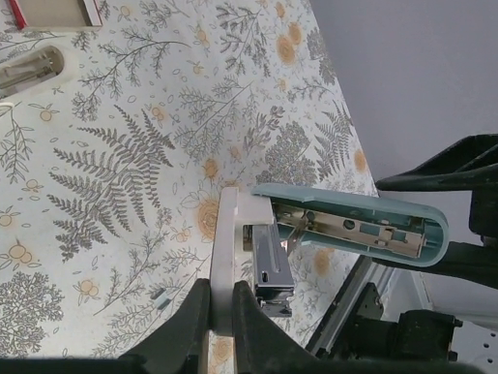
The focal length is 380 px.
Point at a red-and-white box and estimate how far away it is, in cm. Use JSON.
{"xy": [35, 15], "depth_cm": 29.0}
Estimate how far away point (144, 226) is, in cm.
35.3
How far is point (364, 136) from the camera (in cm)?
69.9
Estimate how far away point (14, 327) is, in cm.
27.3
